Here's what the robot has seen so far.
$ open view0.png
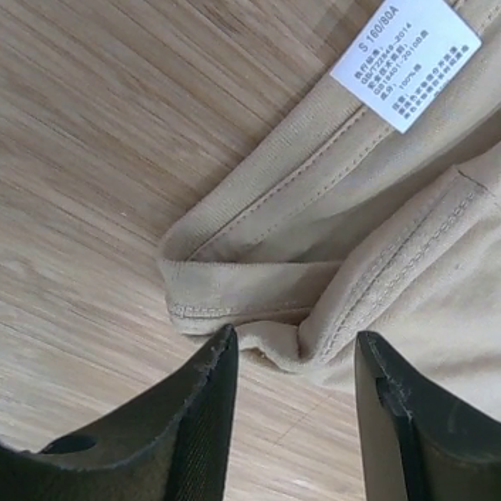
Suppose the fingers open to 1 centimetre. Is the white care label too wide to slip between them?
yes

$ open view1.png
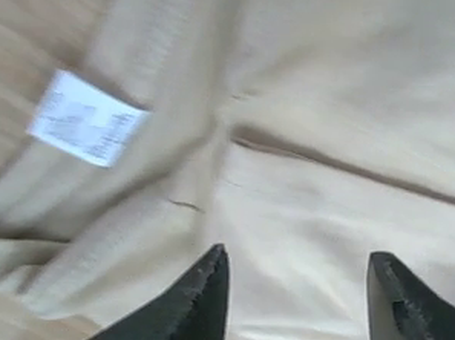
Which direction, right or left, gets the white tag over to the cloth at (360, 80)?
right

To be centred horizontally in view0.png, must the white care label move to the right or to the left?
left

